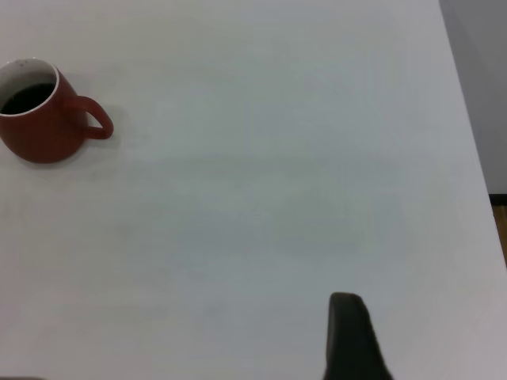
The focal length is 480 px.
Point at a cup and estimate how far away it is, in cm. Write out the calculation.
Location: (40, 119)
Edges: (57, 68), (57, 161)
Size in pixels = 161 - 68 = 93 px
Physical size ≈ 10.8 cm
Depth = focal length * physical size / size in pixels = 480 * 10.8 / 93 = 55.7 cm
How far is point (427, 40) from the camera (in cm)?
66.8
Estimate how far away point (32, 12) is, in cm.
68.9
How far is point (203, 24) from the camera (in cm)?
68.1
